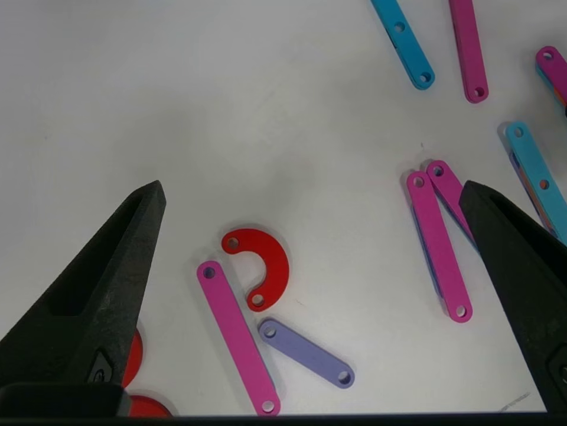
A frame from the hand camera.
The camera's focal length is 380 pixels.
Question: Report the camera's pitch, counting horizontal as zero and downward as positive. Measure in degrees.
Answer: 84°

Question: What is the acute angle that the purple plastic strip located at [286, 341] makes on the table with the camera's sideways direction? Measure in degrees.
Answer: 32°

